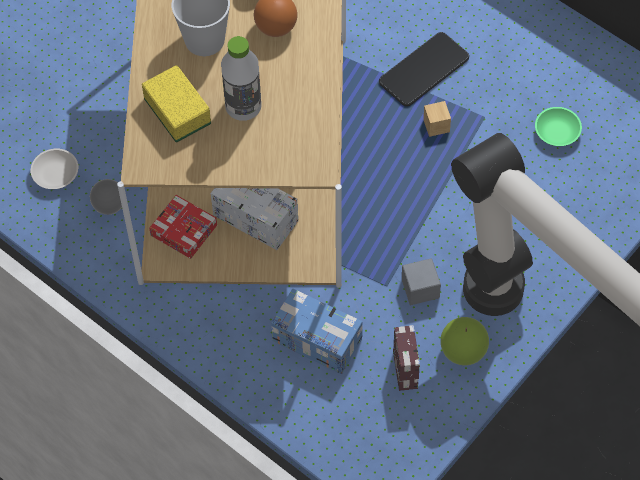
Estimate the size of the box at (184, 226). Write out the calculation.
True span ≈ 8.5 cm
Edges: (161, 213), (205, 239)
Apparent span = √((205 - 161)² + (239 - 213)²) = 51 px
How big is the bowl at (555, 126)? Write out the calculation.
True span ≈ 7.7 cm
Edges: (535, 126), (581, 126)
Apparent span = 581 - 535 = 46 px
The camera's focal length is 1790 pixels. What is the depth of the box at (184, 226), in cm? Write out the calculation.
Distance from the camera = focal length · true span / apparent span = 1790 · 8.5 / 51 = 298.3 cm
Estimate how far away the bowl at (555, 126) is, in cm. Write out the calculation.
Distance from the camera = focal length · true span / apparent span = 1790 · 7.7 / 46 = 299.6 cm
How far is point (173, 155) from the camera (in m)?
2.641
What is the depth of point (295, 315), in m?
2.779
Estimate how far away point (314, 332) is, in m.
2.764
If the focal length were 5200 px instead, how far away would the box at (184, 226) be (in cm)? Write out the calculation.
Distance from the camera = focal length · true span / apparent span = 5200 · 8.5 / 51 = 866.7 cm
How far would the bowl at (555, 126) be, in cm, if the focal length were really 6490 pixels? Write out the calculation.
Distance from the camera = focal length · true span / apparent span = 6490 · 7.7 / 46 = 1086.4 cm
